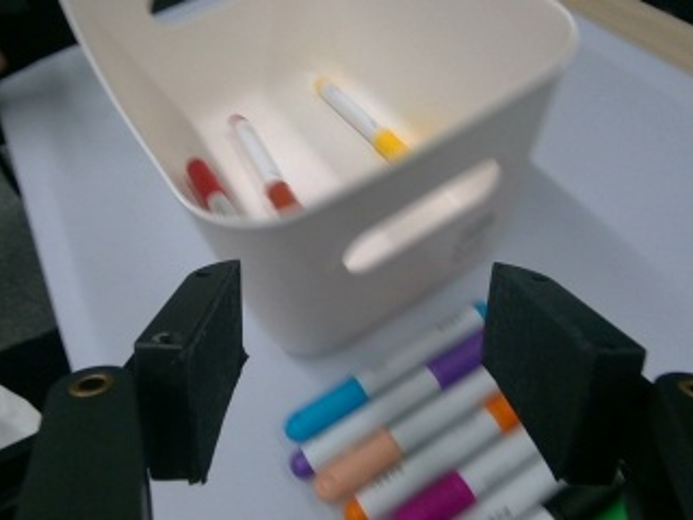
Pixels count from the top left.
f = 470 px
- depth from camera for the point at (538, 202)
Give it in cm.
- around 33.2 centimetres
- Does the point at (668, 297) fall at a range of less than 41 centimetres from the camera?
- yes
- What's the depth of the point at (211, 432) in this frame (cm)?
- around 7.7 centimetres
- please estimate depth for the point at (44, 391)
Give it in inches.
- around 15.4 inches
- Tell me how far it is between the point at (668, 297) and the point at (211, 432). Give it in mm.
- around 299 millimetres
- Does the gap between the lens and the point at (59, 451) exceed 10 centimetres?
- no
